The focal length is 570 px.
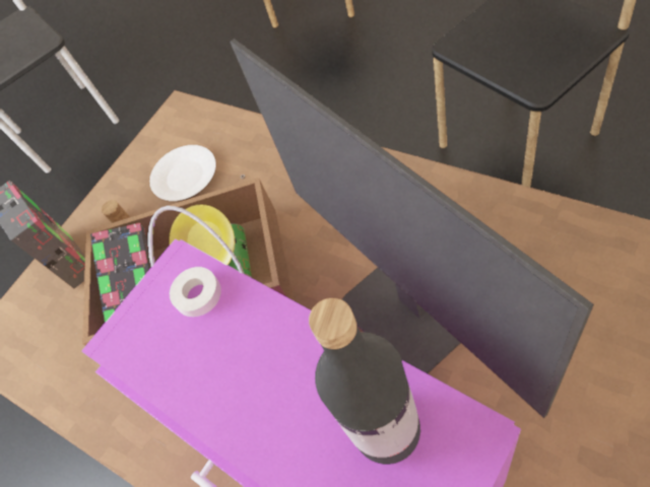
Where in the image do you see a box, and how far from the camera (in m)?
(41, 235), 1.125 m

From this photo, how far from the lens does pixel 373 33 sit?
258.8 centimetres

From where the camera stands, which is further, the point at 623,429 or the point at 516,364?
the point at 623,429

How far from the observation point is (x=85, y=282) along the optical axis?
1.11m

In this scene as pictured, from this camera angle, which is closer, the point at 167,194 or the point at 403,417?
the point at 403,417

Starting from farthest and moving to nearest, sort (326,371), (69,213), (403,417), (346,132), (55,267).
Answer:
(69,213)
(55,267)
(346,132)
(403,417)
(326,371)

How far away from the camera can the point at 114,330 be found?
30.49 inches

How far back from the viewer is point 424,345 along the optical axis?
1.01 meters

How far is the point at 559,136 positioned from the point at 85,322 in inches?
68.38

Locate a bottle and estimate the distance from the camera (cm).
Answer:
[364, 385], 43.2 cm

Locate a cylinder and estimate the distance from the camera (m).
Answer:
(114, 211), 1.282 m

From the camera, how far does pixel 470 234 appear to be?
0.59 metres

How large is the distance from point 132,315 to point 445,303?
442 millimetres

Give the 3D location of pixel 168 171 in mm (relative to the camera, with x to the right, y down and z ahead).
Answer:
(-384, -175, 1382)

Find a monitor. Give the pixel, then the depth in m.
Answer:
(421, 251), 0.749 m

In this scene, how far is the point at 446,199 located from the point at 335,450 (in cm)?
30.2

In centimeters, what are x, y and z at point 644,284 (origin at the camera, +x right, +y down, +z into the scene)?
(56.0, 7.2, 99.0)

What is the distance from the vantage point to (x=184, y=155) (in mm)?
1392

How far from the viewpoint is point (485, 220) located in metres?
1.13

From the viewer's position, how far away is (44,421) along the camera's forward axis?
110.5 cm

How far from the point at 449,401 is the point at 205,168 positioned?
0.92 metres
